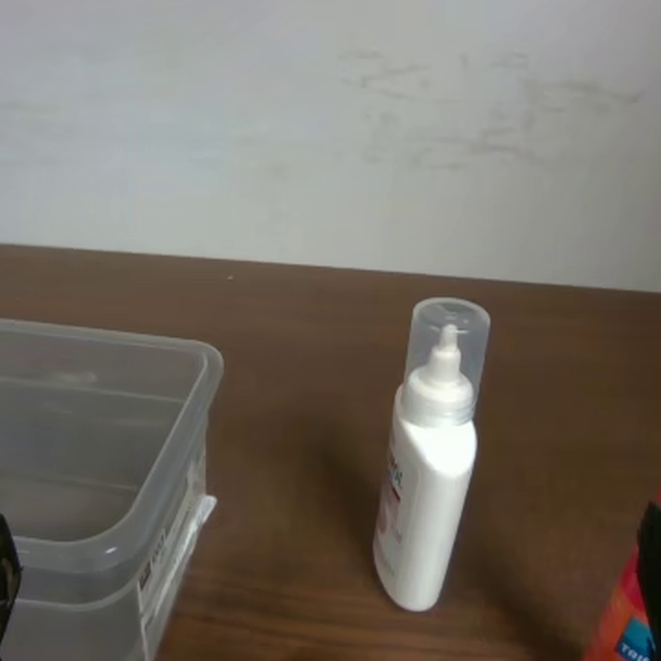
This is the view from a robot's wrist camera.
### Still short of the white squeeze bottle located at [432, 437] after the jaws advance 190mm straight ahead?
No

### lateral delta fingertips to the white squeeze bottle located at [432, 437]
50mm right

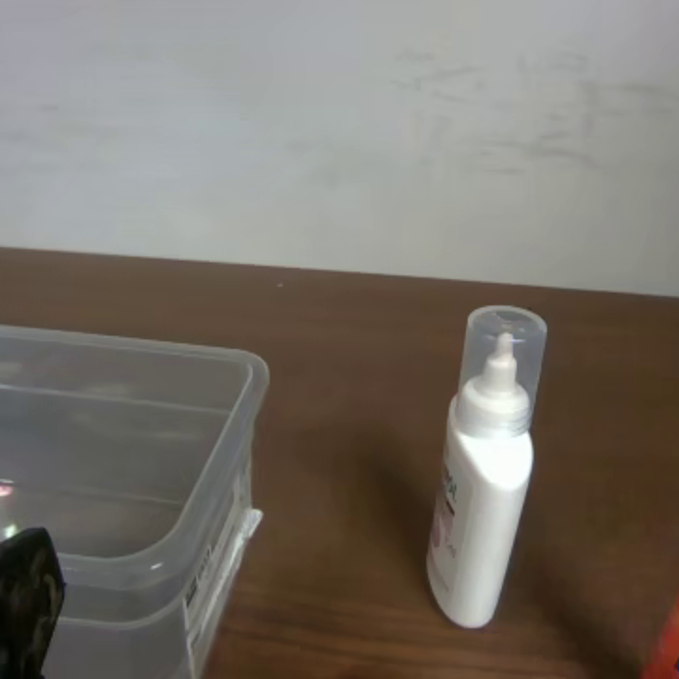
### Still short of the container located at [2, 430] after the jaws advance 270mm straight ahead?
No

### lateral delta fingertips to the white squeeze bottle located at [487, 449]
50mm right

